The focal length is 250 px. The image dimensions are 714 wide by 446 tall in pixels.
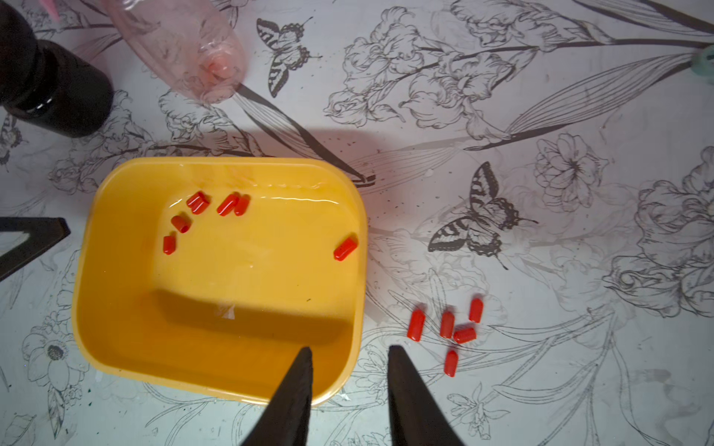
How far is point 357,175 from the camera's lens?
0.817 ft

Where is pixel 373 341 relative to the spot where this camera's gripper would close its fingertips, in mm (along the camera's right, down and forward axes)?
(20, 53, 132)

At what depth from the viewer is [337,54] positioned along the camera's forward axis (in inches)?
10.65

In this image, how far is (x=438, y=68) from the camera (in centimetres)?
24.9

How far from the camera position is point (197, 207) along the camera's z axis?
26.3 centimetres

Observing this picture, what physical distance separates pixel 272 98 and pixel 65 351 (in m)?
0.356

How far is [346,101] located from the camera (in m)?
0.262

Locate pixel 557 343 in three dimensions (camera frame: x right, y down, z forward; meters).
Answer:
(0.167, 0.094, 0.202)

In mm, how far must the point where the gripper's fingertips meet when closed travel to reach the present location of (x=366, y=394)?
159

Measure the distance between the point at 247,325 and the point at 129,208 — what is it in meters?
0.155

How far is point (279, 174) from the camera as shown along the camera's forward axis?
0.705 feet

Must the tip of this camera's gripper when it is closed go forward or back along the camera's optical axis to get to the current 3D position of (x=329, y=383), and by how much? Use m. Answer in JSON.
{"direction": "forward", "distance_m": 0.073}

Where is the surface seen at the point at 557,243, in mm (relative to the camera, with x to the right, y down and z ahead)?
(174, 20, 211)

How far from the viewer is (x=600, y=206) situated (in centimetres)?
20.9

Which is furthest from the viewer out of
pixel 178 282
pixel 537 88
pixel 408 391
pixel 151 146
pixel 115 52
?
pixel 115 52

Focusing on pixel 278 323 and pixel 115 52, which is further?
pixel 115 52

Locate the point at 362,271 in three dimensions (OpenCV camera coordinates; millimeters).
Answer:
(8, 34, 172)

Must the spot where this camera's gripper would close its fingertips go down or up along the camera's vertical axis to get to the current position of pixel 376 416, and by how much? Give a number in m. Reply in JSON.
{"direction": "down", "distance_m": 0.110}

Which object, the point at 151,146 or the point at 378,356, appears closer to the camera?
the point at 378,356

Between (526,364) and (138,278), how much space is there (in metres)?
0.372

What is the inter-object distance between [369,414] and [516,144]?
261mm

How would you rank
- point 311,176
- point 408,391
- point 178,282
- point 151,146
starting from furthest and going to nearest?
point 151,146
point 178,282
point 311,176
point 408,391

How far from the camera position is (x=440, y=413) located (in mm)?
65

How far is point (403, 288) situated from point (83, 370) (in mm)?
359

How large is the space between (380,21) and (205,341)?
0.353 metres

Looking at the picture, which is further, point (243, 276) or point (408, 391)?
point (243, 276)

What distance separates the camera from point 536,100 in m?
0.229
